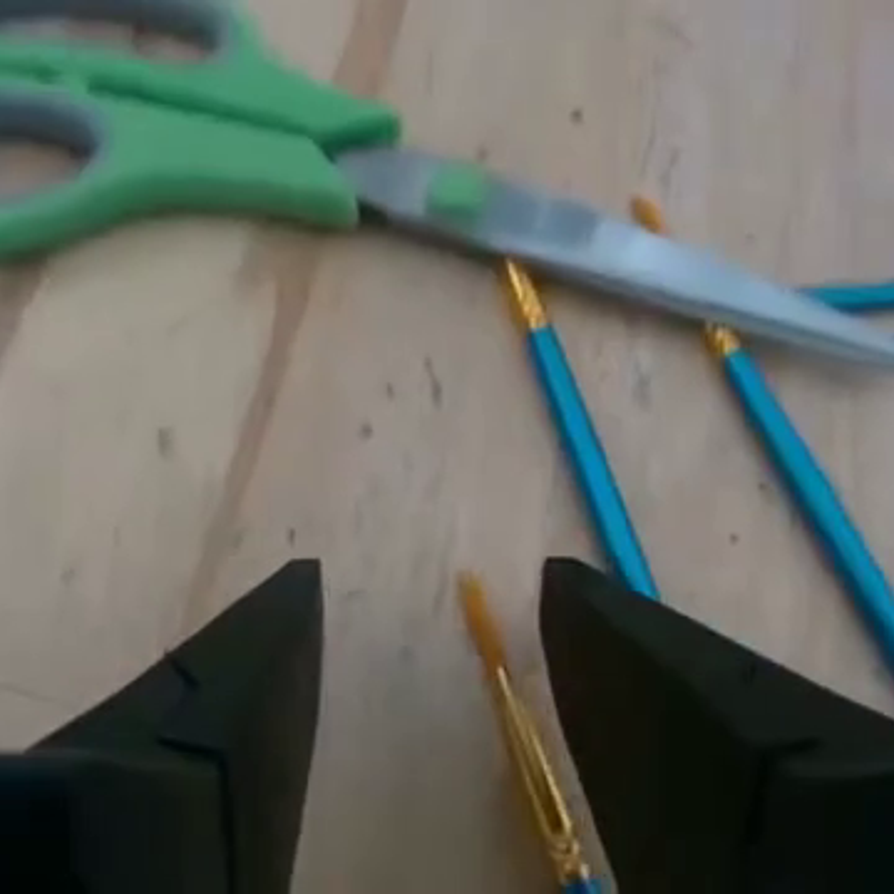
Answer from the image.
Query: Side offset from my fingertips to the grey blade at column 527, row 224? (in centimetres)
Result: right: 2.1 cm
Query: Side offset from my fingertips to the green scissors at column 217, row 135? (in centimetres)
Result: left: 3.5 cm
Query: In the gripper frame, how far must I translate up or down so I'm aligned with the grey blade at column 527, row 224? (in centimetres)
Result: up: 4.3 cm
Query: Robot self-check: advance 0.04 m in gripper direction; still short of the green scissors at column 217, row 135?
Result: yep
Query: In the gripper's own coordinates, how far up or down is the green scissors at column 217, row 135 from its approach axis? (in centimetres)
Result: up: 5.8 cm
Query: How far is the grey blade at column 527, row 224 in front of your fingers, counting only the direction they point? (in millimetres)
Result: about 52 mm
